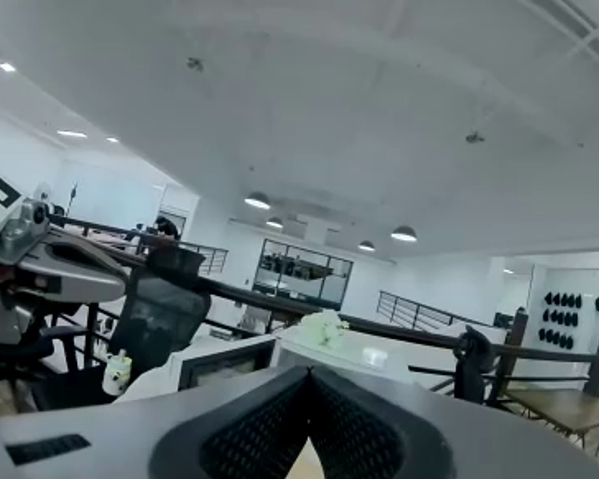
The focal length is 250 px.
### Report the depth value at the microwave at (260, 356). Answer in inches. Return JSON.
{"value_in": 28}

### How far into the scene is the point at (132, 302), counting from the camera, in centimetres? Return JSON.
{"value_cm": 115}

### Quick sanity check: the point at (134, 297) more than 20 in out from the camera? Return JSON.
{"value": true}

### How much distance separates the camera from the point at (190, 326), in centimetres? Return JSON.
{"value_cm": 107}

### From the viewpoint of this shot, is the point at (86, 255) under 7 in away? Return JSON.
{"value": false}

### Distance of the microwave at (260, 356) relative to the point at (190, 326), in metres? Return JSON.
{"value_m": 0.54}

